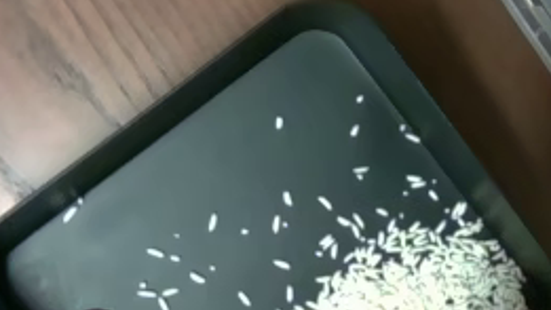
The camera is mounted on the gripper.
camera depth of the black tray at (199, 197)	0.29 meters.
the point at (343, 9) distance from lens	0.27 meters.
camera range to the point at (245, 125)	0.28 meters.
range the point at (245, 125) to the black tray at (199, 197)	0.03 meters.
camera range to the point at (450, 1)	0.28 meters.
